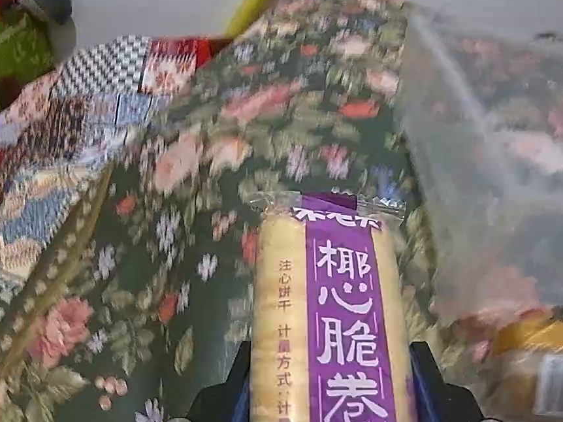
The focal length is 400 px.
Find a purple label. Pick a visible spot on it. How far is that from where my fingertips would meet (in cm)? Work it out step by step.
Where the fingertips would meet: pixel (337, 355), depth ≈ 13.1 cm
Purple label: pixel (349, 366), depth ≈ 9.5 cm
Forward = object depth − fingertip depth = 9.5 − 13.1 = -3.6 cm
Right of the fingertips ≈ 0.3 cm
Down from the fingertips ≈ -0.7 cm
Total distance = √(forward² + right² + down²) = √((-3.6)² + 0.3² + (-0.7)²) = 3.7 cm
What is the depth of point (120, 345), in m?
0.190
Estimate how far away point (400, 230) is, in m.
0.199
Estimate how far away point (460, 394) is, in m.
0.092
